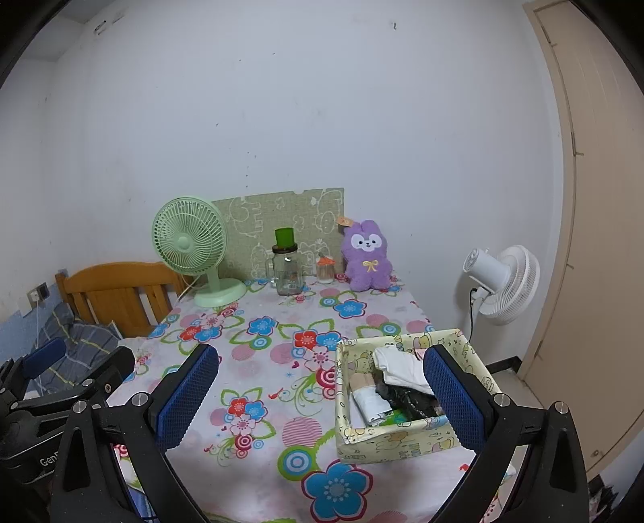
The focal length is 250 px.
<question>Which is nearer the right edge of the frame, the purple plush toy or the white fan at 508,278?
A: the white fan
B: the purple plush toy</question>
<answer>A</answer>
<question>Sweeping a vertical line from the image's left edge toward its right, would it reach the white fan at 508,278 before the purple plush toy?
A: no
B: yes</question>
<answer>A</answer>
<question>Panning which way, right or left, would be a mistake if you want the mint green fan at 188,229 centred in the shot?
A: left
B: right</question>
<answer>B</answer>
